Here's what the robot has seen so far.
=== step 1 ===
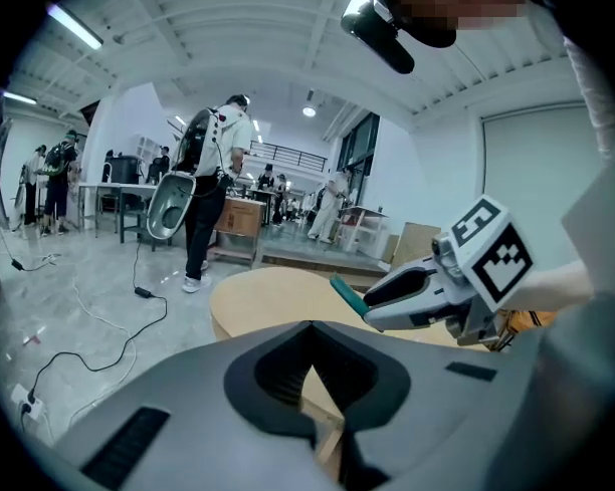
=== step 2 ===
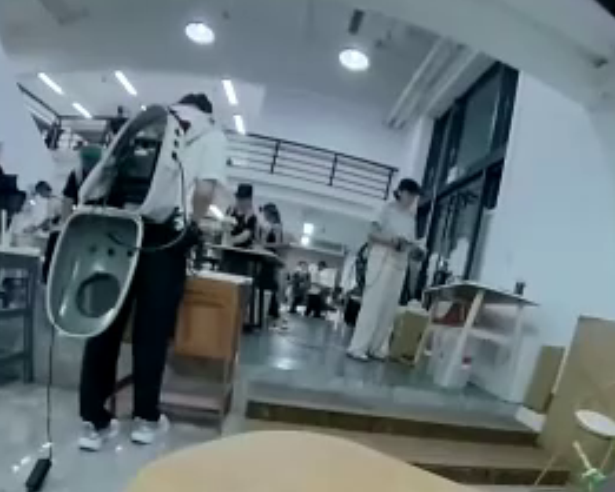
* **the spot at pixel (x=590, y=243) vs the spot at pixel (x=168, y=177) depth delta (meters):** 0.7
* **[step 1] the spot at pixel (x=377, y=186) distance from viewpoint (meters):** 2.9
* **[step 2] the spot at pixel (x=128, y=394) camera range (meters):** 1.7
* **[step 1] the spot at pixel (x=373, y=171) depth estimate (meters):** 3.1
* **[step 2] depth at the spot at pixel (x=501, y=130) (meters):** 4.3
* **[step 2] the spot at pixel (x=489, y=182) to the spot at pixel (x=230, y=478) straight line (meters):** 4.7
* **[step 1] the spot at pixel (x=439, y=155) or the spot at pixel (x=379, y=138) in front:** spot at pixel (x=439, y=155)
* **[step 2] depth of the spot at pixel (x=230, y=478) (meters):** 0.5
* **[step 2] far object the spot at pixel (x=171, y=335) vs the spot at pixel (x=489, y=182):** spot at pixel (x=489, y=182)
